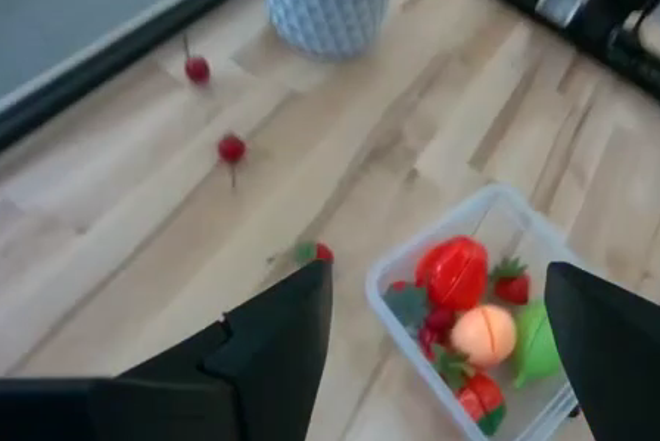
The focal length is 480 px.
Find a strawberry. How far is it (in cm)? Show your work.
Location: (508, 276)
Edge pixels: (509, 258), (509, 303)
Size in the image = 303 - 258 = 45 px
Real size: about 3.9 cm
Depth = focal length * real size / size in the image = 480 * 3.9 / 45 = 41.6 cm
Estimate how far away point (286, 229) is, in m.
0.415
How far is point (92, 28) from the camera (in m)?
1.479
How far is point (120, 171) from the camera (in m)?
0.398
